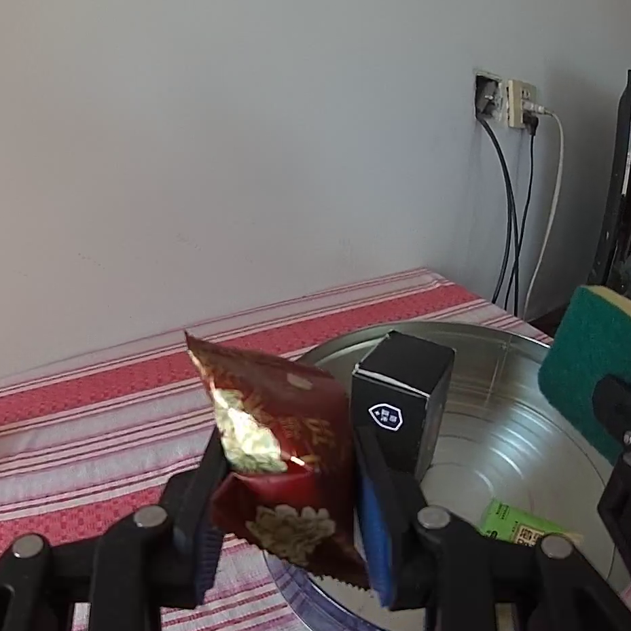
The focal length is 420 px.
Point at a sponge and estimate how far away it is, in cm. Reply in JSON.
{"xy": [603, 337], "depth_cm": 13.2}
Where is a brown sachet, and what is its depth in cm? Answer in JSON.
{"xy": [286, 496], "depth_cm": 8.7}
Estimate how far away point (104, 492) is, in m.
0.264
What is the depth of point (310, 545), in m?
0.090
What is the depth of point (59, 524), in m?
0.235
